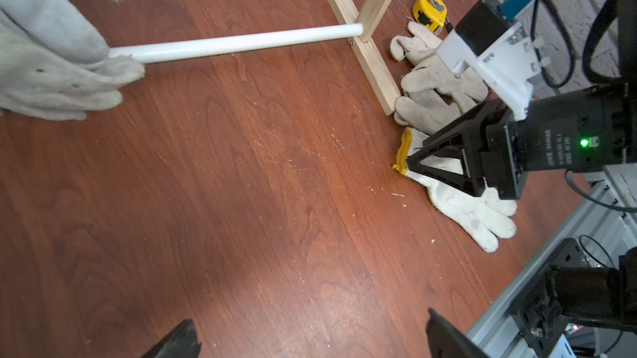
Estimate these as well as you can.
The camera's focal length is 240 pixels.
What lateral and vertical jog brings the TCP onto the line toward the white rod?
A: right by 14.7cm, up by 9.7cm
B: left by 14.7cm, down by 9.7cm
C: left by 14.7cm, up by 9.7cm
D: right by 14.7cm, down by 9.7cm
C
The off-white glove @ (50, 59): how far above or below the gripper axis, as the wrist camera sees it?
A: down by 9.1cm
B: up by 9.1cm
B
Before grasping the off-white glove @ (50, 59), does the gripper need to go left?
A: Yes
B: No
A
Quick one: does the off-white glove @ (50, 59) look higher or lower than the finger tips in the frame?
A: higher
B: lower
A
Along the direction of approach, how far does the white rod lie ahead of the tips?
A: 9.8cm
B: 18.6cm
B
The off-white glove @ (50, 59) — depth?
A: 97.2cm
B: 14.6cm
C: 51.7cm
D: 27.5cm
B
